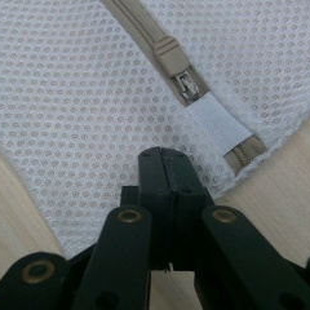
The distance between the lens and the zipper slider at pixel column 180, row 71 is 11.9 cm.
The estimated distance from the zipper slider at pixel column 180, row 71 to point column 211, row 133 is 3.0 cm.
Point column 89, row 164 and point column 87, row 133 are 1.3 cm apart.
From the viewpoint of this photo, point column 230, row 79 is 12.0 cm away.
